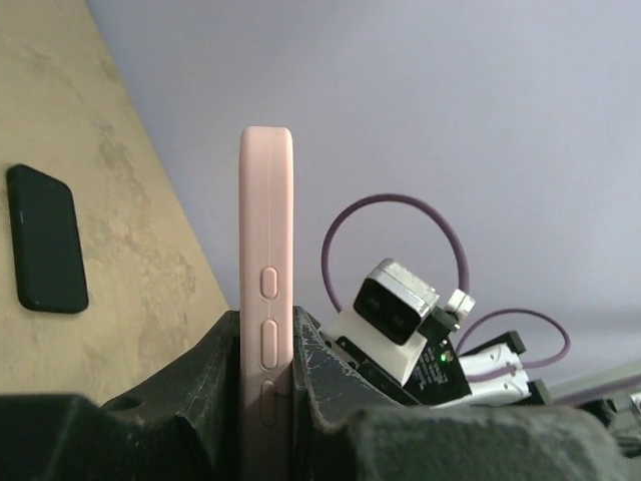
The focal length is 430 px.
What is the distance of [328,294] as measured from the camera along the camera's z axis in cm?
81.1

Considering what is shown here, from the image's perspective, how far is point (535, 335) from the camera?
81.2 cm

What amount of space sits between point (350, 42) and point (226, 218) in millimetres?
375

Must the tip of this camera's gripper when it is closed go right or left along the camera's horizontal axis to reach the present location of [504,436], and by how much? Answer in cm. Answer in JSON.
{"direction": "right", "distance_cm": 3.2}

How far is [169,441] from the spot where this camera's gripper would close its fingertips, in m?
0.101

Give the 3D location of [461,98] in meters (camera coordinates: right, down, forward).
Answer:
(0.233, -0.236, 0.735)

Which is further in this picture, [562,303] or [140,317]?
[562,303]

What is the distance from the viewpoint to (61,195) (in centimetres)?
44.0

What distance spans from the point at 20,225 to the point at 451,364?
38.9 cm

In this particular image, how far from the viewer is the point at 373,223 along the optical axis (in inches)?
30.97

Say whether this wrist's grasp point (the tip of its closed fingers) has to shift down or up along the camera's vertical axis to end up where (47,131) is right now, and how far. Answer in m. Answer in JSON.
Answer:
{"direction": "up", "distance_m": 0.153}

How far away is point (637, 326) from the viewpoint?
2.625 feet

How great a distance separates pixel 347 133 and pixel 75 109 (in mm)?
425

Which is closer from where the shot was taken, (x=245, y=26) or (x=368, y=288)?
(x=368, y=288)

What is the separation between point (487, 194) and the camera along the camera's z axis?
766 millimetres

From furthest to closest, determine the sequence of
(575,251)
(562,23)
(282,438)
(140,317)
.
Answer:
(575,251)
(562,23)
(140,317)
(282,438)

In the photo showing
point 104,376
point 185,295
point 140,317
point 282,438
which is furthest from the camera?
point 185,295

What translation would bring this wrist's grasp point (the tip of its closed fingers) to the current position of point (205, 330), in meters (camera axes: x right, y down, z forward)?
(-0.166, 0.117, 0.528)

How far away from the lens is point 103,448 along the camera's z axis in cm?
3.7

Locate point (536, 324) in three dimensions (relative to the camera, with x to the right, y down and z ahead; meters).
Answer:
(0.391, 0.153, 0.808)

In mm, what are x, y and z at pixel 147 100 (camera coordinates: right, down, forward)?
(-315, -254, 763)

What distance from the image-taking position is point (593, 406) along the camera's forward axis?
0.821 metres

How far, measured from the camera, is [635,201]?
0.754 m

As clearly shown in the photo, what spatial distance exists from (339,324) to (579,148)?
0.646 m

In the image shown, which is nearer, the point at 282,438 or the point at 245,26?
the point at 282,438

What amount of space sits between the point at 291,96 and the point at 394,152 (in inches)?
7.97

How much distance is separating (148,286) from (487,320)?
1.958 feet
